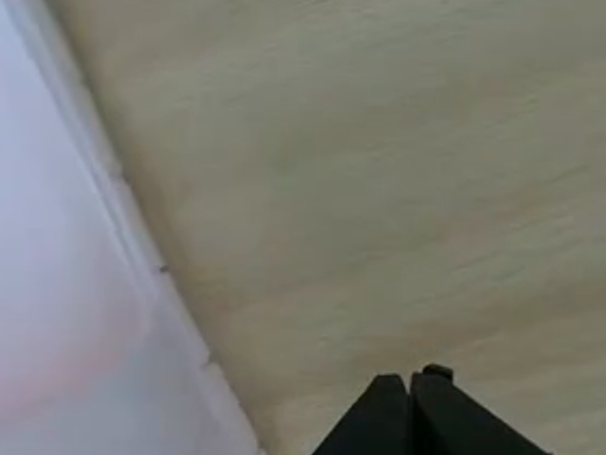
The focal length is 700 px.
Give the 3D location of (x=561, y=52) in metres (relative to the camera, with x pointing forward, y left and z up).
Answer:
(0.167, -0.062, 0.041)

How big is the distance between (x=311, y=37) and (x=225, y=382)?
87 mm

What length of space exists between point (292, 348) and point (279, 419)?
0.72 inches

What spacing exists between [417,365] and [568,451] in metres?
0.043

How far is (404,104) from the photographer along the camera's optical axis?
0.170m

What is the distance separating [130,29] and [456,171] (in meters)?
0.087

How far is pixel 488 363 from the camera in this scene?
0.167 m

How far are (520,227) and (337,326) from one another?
0.051 meters

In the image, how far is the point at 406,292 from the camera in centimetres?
16.9

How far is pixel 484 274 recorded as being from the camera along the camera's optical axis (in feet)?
0.549

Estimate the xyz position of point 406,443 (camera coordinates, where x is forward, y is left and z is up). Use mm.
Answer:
(78, -12, -25)

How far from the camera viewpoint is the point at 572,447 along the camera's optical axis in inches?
6.45

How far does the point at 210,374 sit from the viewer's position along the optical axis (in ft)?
0.563

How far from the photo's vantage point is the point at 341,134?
172 millimetres

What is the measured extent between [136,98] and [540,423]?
0.128 metres

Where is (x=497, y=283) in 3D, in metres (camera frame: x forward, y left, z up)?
(0.167, -0.047, -0.014)

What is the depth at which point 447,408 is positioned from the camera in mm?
87

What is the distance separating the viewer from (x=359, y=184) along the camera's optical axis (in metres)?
0.171
